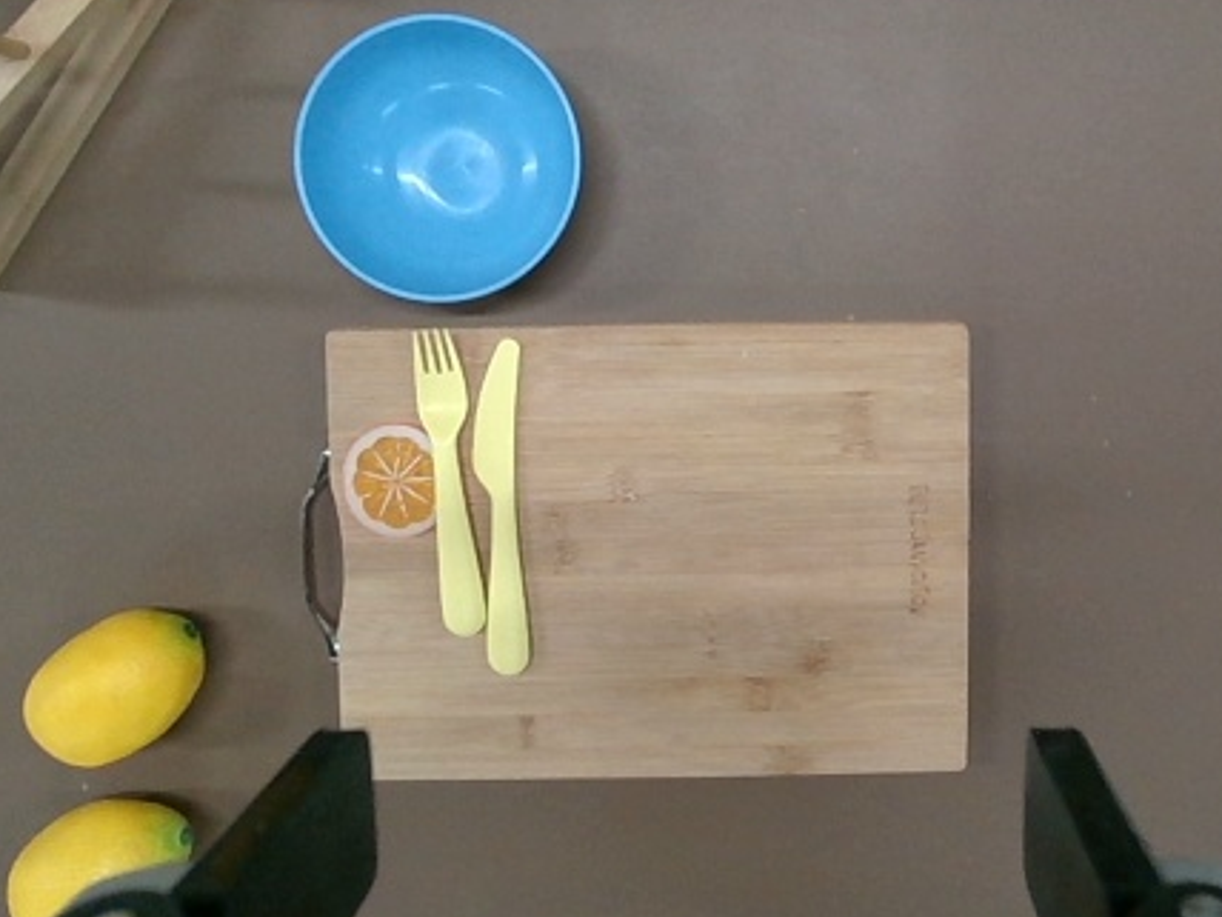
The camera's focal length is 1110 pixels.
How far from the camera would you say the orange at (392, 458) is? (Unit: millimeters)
565mm, roughly.

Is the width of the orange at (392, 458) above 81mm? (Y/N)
N

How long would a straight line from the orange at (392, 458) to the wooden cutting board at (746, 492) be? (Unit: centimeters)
The distance is about 18.2cm.

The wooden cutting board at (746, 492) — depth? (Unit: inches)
Roughly 22.5in from the viewpoint.

